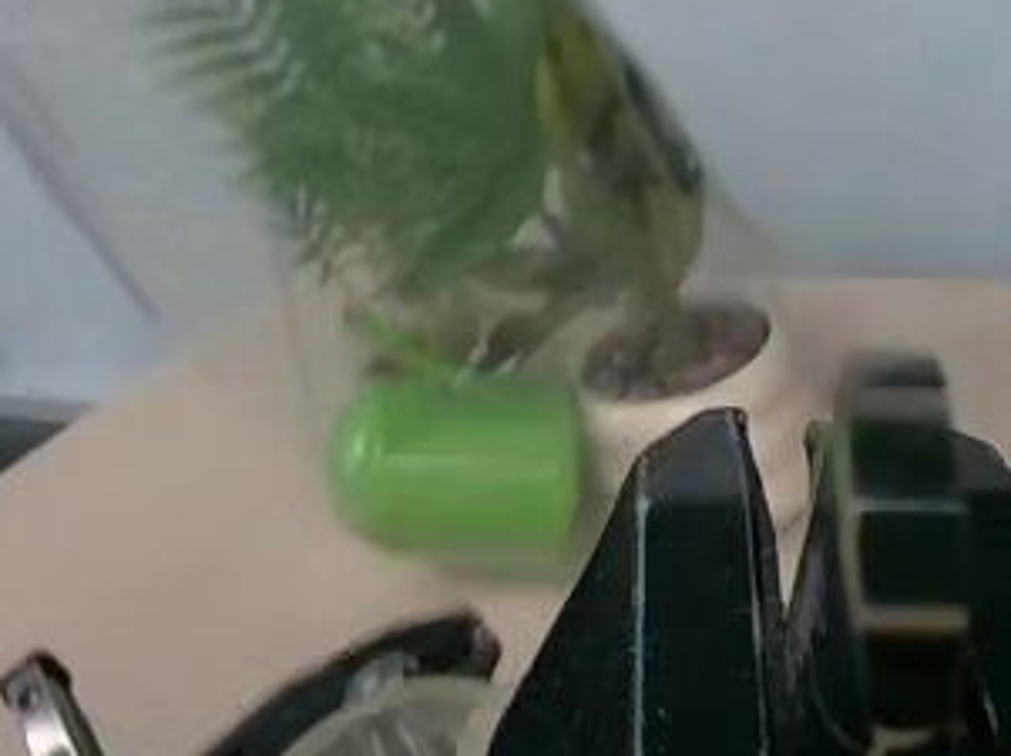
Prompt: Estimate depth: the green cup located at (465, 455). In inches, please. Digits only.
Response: 18.6

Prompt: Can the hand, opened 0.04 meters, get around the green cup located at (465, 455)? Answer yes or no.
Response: no

